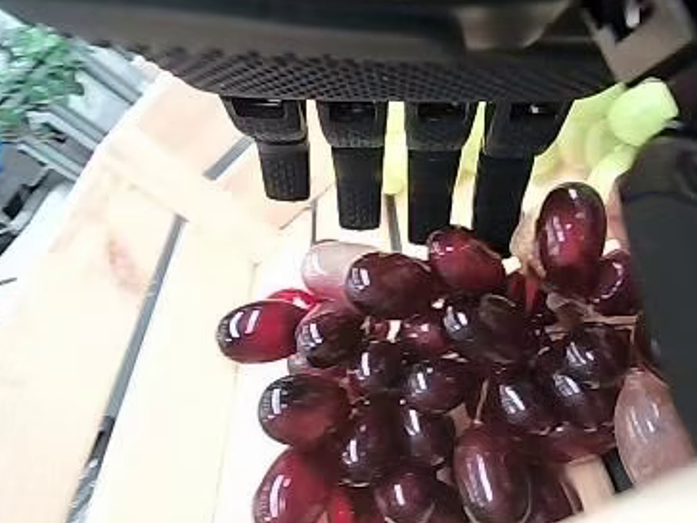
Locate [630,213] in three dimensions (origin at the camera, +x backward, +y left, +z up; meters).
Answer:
(-0.072, -0.036, 0.006)

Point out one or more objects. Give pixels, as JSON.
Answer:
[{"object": "red grapes", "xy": [439, 387]}]

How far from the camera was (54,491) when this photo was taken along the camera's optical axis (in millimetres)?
242

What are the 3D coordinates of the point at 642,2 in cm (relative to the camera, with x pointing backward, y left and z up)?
(-5.5, -2.8, 2.5)

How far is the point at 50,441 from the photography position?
0.25 m

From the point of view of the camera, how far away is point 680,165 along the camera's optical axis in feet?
0.20

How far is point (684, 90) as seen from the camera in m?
0.06

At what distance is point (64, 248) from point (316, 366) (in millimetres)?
199

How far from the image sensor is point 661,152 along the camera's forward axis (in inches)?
2.48

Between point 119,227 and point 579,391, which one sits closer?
point 579,391

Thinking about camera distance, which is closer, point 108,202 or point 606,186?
point 606,186

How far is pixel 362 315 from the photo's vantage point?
0.18 meters

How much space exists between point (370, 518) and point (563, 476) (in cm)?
6.0

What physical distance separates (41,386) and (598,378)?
0.24m

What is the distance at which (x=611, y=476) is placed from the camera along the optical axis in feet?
0.49

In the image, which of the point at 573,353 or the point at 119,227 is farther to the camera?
the point at 119,227

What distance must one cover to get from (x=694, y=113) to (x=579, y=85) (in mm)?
22

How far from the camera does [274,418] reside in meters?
0.17
